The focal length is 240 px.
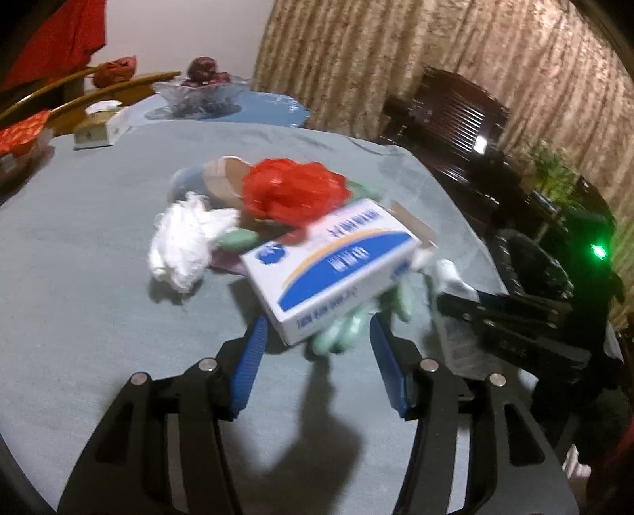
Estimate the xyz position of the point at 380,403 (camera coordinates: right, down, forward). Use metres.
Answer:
(0.041, 0.094, 0.138)

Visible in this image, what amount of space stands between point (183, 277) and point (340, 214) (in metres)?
0.111

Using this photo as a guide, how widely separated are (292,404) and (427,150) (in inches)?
67.02

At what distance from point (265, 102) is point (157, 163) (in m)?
0.540

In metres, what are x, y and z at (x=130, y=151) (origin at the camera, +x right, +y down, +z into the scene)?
(-0.319, -0.185, 0.289)

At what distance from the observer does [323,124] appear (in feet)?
6.616

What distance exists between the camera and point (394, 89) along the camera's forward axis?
5.218 ft

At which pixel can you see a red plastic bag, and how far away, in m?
(293, 190), 0.143 m

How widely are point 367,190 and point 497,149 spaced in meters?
2.017

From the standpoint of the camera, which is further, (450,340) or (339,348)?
(450,340)

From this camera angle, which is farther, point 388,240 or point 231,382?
point 388,240

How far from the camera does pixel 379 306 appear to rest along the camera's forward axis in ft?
0.590

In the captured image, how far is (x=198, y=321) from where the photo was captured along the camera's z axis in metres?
0.149

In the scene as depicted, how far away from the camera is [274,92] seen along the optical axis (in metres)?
1.960

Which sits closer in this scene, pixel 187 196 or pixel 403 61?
pixel 187 196

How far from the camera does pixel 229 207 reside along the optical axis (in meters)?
0.172

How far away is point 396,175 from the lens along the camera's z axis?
0.382 meters

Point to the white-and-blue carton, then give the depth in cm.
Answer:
[333,261], 13.9 cm

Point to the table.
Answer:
(79, 316)

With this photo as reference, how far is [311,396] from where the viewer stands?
13.4 cm
